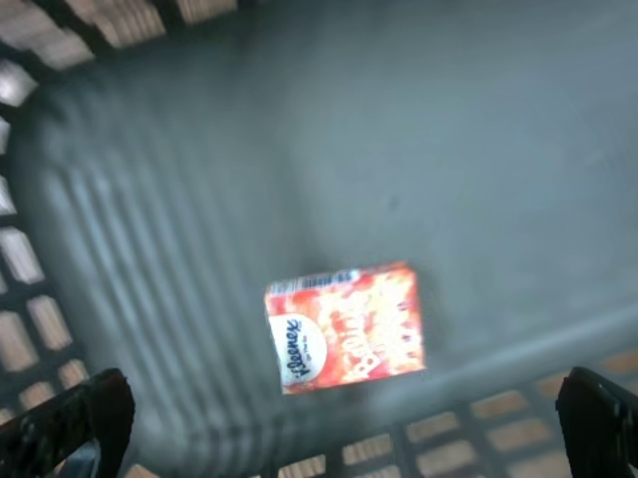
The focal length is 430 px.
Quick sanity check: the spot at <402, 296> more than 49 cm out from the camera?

no

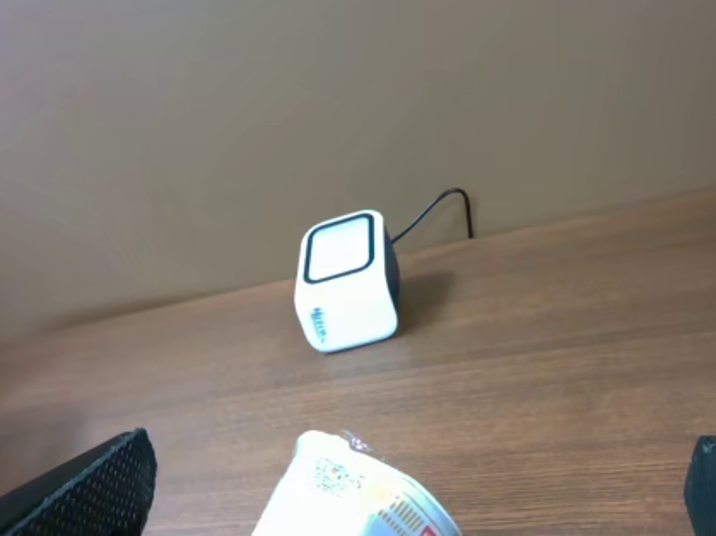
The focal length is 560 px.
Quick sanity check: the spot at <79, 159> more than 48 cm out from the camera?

yes

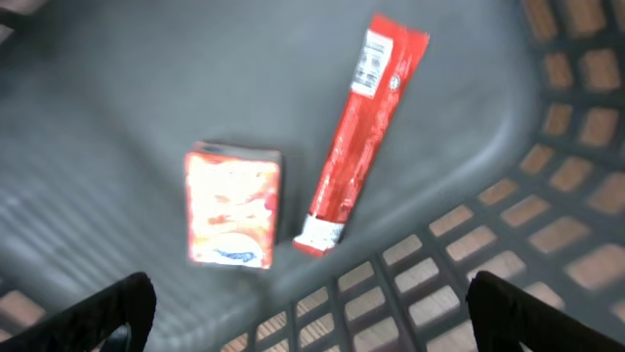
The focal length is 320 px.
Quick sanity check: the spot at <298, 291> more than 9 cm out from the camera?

yes

